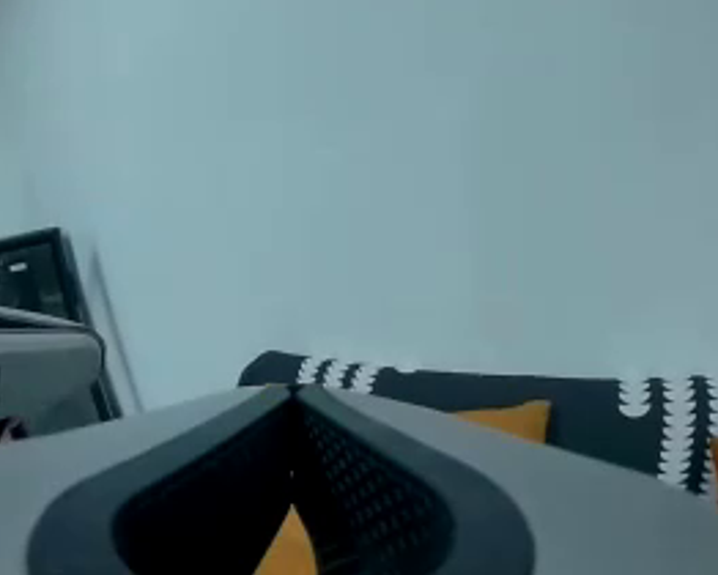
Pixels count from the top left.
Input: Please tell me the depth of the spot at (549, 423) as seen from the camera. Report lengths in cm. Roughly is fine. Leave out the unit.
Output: 63
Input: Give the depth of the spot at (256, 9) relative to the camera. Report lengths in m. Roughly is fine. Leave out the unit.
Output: 0.69
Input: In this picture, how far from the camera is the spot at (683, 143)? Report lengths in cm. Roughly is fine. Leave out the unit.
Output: 48
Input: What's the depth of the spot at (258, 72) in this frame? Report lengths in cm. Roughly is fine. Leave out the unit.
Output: 74
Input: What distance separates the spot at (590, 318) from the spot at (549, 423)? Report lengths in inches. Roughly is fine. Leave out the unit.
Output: 7
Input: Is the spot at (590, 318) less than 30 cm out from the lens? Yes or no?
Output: no
